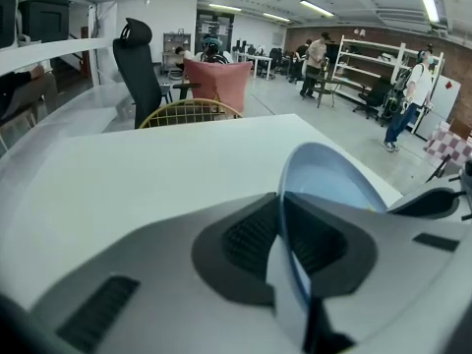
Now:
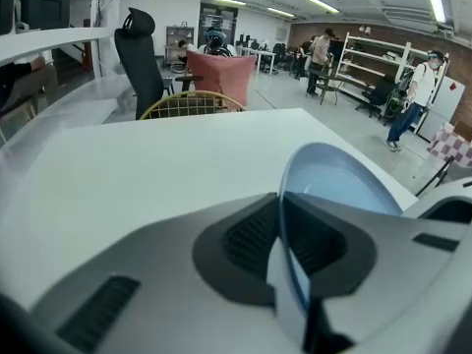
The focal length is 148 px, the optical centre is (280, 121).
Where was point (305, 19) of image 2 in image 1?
[300, 23]
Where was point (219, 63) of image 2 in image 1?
[216, 70]
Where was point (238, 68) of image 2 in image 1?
[235, 74]
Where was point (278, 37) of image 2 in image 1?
[275, 42]
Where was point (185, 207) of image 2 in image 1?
[185, 209]
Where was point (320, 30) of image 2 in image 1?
[315, 34]
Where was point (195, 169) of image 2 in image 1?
[194, 174]
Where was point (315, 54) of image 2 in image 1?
[311, 58]
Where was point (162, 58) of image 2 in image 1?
[160, 65]
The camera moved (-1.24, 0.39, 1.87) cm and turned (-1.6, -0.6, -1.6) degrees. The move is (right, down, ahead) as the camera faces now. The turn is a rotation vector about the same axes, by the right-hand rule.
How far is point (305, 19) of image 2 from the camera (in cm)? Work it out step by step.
Match in image 1: (300, 23)
Lens distortion: too large to triangulate
Depth by eye ≈ 545.9 cm
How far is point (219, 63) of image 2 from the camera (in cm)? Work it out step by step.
Match in image 1: (216, 70)
Lens distortion: too large to triangulate
Depth by eye ≈ 113.0 cm
